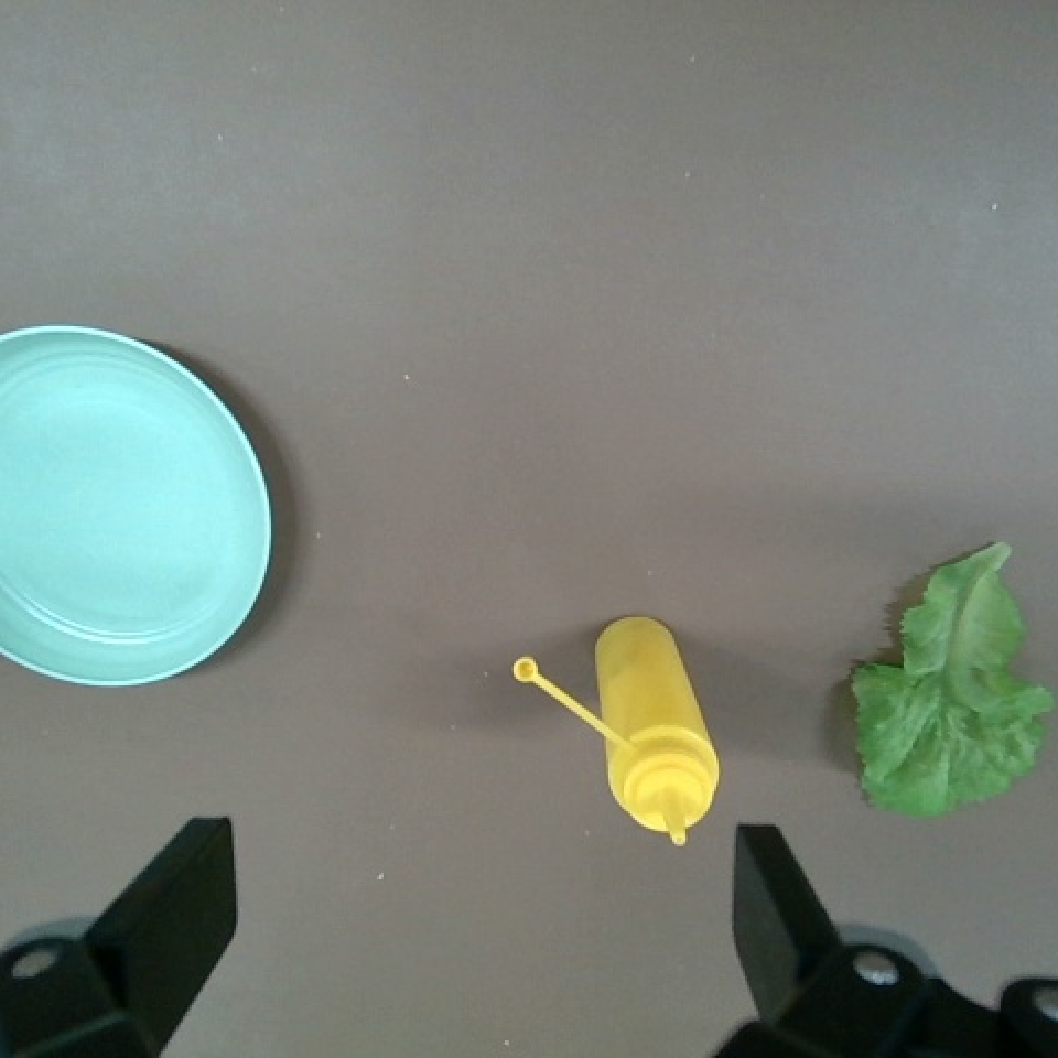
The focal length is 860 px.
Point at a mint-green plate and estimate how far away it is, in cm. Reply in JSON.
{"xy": [84, 494], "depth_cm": 47.4}
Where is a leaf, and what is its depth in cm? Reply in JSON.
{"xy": [946, 721], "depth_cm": 49.9}
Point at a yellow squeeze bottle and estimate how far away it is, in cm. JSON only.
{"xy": [662, 761], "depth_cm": 35.3}
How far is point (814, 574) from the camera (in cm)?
48.8
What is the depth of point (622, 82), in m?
0.422
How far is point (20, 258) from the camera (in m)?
0.447
